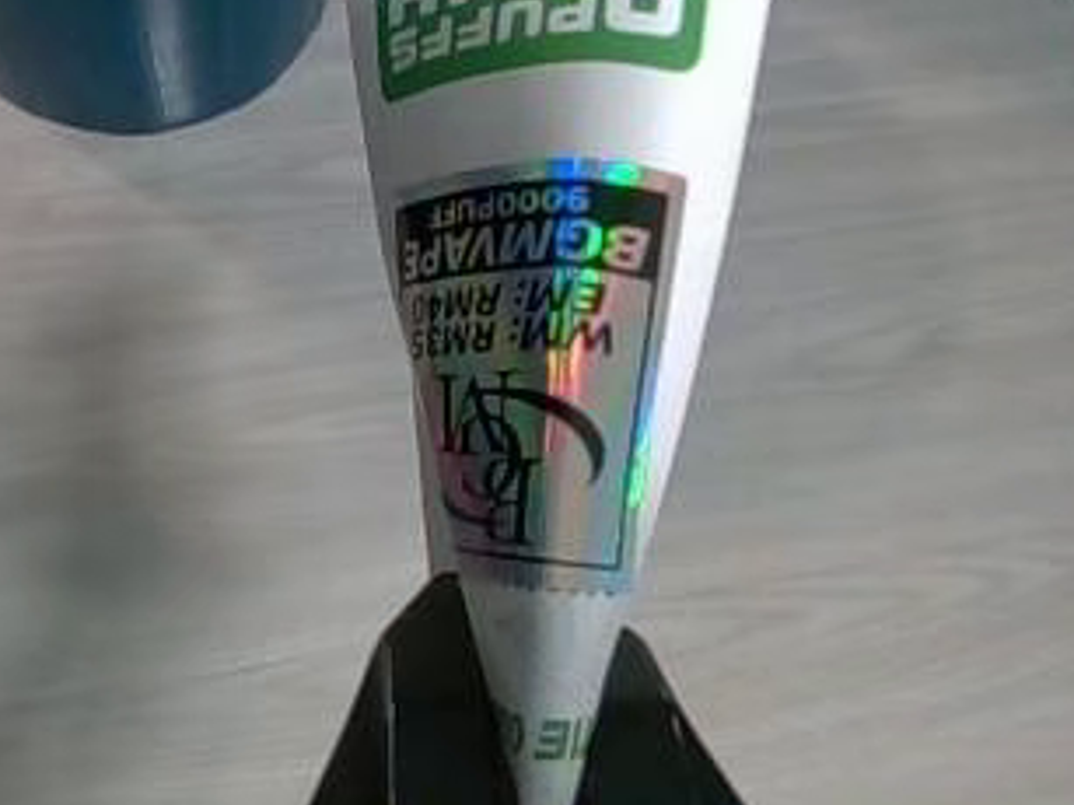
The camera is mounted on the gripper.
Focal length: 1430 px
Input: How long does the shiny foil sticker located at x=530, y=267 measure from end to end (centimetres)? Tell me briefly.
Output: Lengthwise, the shiny foil sticker located at x=530, y=267 comes in at around 2.1 cm.
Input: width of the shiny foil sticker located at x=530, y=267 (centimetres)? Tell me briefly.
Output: Width-wise, the shiny foil sticker located at x=530, y=267 comes in at 1.3 cm.
